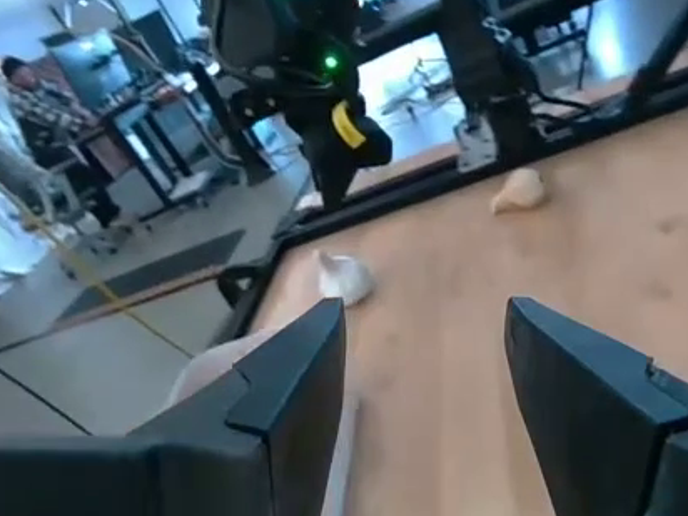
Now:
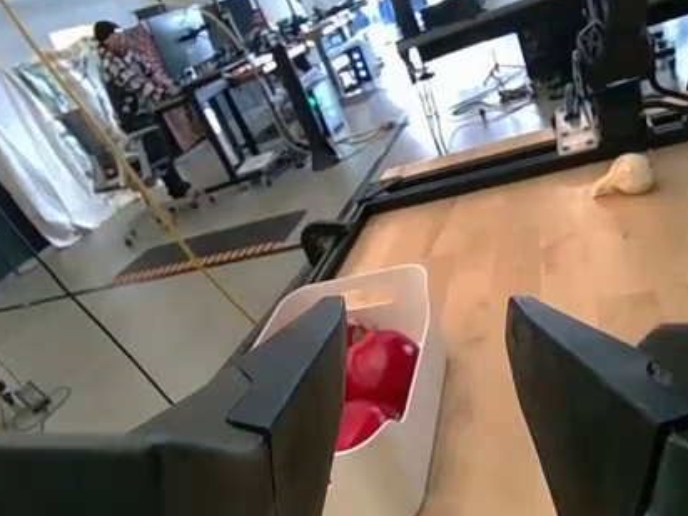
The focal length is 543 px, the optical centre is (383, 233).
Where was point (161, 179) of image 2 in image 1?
[90, 213]
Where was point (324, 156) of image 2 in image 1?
[259, 169]
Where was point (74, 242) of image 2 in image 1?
[5, 290]
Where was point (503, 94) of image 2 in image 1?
[429, 89]
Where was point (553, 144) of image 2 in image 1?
[454, 161]
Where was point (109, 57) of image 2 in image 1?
[18, 92]
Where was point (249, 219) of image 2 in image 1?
[189, 244]
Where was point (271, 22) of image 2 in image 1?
[187, 38]
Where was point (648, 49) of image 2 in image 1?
[520, 65]
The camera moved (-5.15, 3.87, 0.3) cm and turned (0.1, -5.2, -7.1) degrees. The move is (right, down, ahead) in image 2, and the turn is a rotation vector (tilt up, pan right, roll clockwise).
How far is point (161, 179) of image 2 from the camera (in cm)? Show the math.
Match in image 1: (90, 213)
Lens distortion: small
With the camera's turn undone = (90, 213) rotated by (-0.1, 5.2, 7.1) degrees = (155, 183)
Disparity in x = 155 - 161 = -6 px, too small to triangulate
Estimated depth ≈ 502.8 cm
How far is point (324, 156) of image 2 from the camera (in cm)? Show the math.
Match in image 1: (259, 169)
Lens distortion: small
With the camera's turn undone = (259, 169) rotated by (-0.1, 5.2, 7.1) degrees = (318, 159)
Disparity in x = 318 - 324 = -6 px, too small to triangulate
Estimated depth ≈ 454.1 cm
